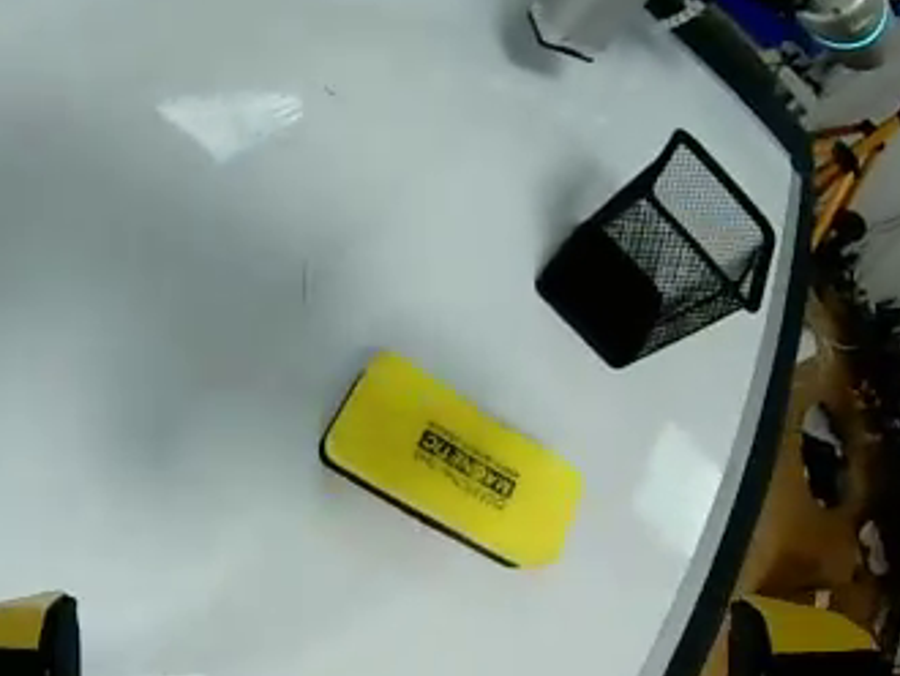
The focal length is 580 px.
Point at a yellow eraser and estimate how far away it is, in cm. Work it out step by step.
Position in the image: (405, 434)
Edge pixels: (426, 521), (486, 414)
Apparent span = √((486 − 426)² + (521 − 414)²) = 123 px
True span ≈ 5.0 cm
Depth = focal length × true span ÷ apparent span = 580 × 5.0 ÷ 123 = 23.6 cm
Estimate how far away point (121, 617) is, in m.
0.185
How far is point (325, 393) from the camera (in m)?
0.246
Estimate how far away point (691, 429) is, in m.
0.318
